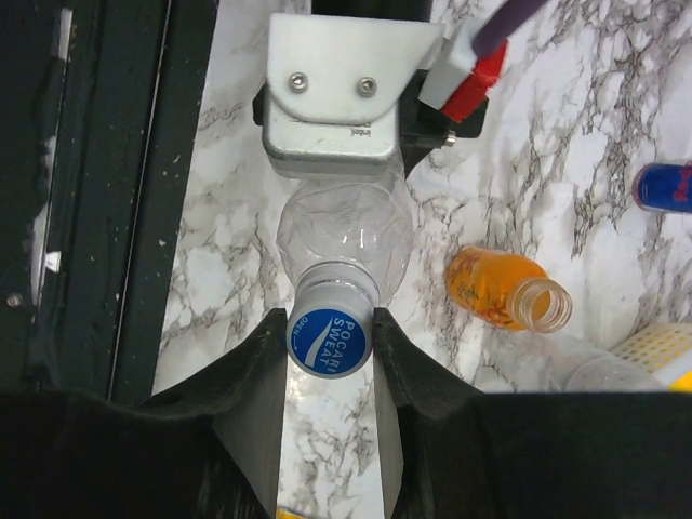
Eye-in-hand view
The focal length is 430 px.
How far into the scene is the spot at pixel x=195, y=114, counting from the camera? approx. 34.6 cm
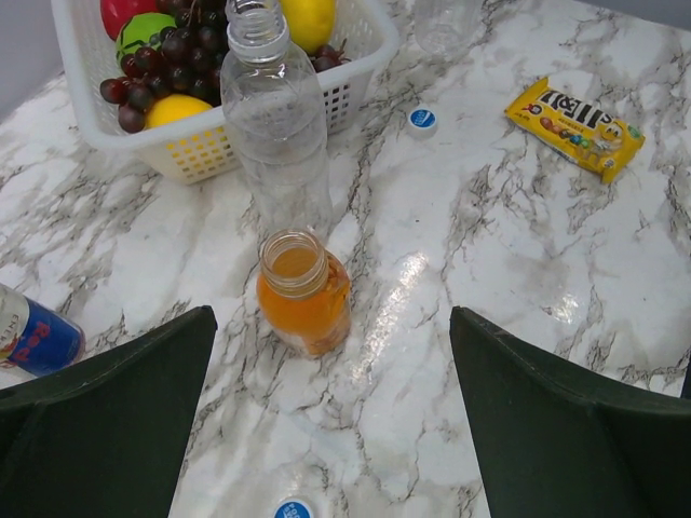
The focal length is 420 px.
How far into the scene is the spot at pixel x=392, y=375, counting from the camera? approx. 32.9 cm
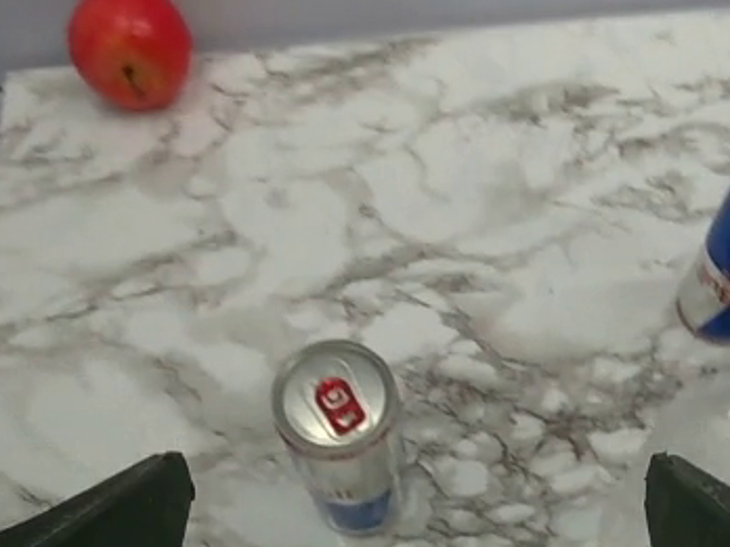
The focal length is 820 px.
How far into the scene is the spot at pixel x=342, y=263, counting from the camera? approx. 52.9 cm
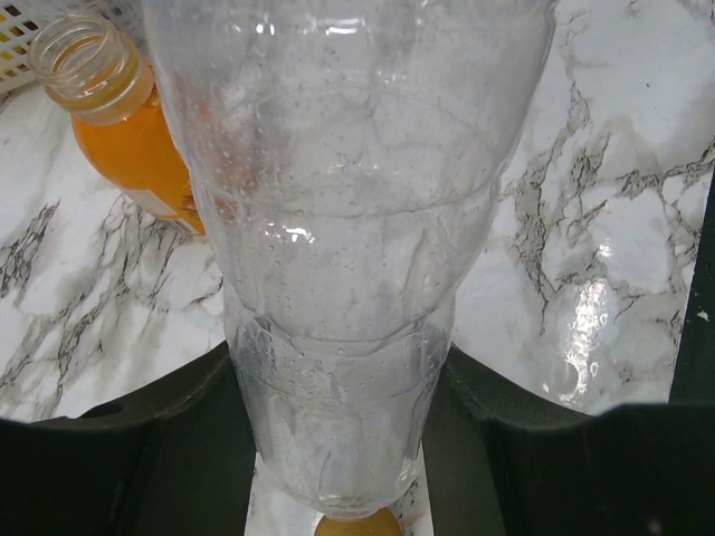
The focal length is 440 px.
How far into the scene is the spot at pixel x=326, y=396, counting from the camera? approx. 6.8 cm
